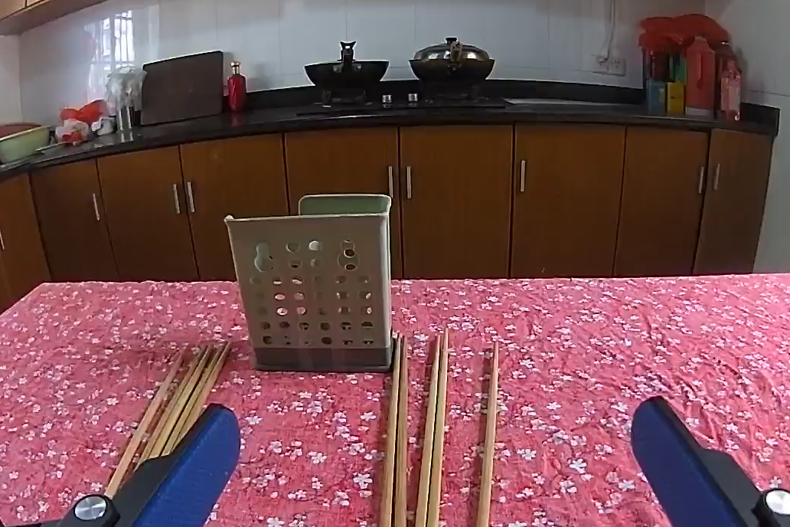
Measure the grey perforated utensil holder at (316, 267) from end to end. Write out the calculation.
True size ~ 15.7 cm
Opposite edges: (307, 196), (308, 371)
Size in the image = sqrt((308 - 307)**2 + (371 - 196)**2) = 175 px
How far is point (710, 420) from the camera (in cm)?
32.6
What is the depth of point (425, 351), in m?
0.44
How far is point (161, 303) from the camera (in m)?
0.52
